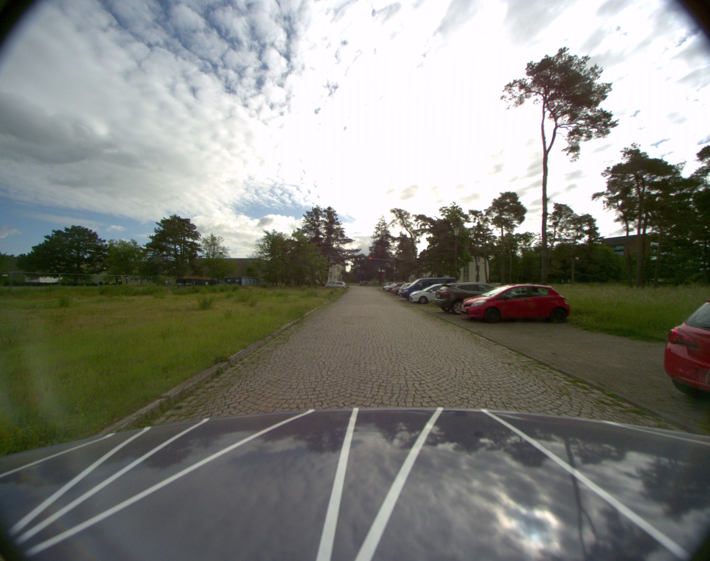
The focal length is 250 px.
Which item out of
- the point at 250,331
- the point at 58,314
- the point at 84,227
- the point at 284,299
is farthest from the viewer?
the point at 84,227

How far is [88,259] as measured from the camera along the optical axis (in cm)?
6708

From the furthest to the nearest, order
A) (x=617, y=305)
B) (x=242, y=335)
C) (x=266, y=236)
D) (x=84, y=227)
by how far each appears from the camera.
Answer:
(x=84, y=227) > (x=266, y=236) > (x=617, y=305) > (x=242, y=335)

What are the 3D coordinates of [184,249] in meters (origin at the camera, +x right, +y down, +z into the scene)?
(-44.54, -8.69, 64.59)

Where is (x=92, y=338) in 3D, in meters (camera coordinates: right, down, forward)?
(-6.89, 1.45, 6.52)

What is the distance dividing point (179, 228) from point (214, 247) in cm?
895

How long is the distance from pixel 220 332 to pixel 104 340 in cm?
267

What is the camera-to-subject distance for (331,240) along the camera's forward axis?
59.7 meters

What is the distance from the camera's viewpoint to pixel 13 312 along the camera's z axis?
36.7ft

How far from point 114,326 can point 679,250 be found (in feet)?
388

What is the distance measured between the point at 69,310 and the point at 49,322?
15.3ft

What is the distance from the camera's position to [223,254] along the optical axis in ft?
229

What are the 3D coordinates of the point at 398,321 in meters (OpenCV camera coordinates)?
(1.72, 1.59, 10.21)

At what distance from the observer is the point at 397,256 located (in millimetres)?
78748

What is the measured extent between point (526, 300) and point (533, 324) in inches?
49.2

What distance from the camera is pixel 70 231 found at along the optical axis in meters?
69.0

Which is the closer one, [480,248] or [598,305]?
[598,305]

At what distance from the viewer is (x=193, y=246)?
7112 cm

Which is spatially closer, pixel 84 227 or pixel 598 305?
pixel 598 305

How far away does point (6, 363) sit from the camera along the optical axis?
485 centimetres

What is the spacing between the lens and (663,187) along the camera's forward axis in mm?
33386

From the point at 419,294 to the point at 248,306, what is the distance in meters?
11.9
